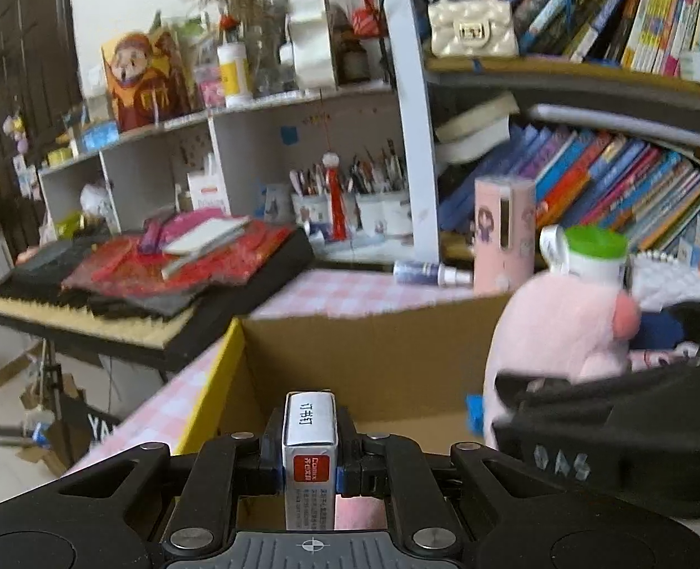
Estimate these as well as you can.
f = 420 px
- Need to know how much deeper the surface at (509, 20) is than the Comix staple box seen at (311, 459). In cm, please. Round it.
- Around 35 cm deeper.
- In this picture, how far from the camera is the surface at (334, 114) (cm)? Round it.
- Roughly 89 cm.
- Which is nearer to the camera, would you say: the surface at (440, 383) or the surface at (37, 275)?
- That would be the surface at (440, 383).
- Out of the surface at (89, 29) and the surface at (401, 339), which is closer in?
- Closer: the surface at (401, 339)
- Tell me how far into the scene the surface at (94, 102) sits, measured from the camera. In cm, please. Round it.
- It's 89 cm away.
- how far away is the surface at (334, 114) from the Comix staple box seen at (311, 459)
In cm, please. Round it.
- roughly 91 cm
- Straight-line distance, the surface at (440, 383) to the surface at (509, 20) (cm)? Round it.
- About 48 cm apart.
